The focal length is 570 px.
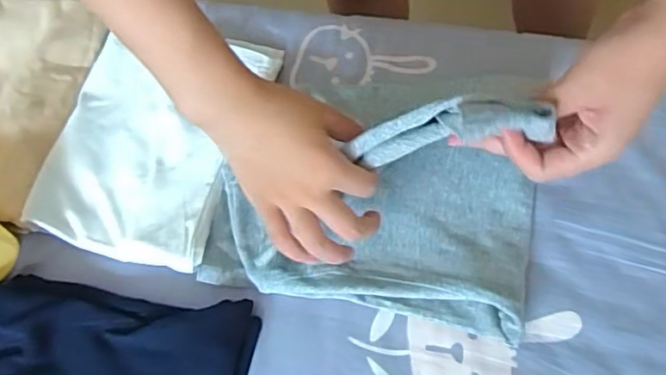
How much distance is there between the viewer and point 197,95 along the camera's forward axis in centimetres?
34.0

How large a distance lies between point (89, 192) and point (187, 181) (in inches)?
3.49

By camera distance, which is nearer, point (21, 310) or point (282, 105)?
point (282, 105)

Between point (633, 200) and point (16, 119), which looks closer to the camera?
point (633, 200)

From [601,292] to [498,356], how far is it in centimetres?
8.8

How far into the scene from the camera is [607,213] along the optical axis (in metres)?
0.426

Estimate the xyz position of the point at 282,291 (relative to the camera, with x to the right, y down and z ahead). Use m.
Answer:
(-0.039, 0.080, 0.439)

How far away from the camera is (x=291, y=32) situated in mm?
533

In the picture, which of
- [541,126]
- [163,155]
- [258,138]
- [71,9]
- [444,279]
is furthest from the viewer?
[71,9]

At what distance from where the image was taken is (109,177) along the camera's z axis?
0.495 meters

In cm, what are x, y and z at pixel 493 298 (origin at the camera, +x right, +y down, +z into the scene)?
(11.2, 7.7, 39.7)

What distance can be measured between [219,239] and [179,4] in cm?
20.3

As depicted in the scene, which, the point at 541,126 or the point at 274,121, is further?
the point at 274,121

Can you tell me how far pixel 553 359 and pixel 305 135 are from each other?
0.234m

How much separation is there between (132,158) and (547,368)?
373 millimetres

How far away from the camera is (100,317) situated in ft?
1.453

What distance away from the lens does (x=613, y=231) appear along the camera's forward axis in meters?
0.422

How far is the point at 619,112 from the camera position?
31.1 centimetres

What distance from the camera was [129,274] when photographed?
466 mm

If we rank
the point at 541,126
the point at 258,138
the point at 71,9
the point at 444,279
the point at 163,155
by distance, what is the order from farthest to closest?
the point at 71,9, the point at 163,155, the point at 444,279, the point at 258,138, the point at 541,126

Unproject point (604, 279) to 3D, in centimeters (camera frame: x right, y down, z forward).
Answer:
(19.6, 6.7, 41.2)

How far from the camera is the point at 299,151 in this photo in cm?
35.6

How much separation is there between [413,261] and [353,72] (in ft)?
0.579
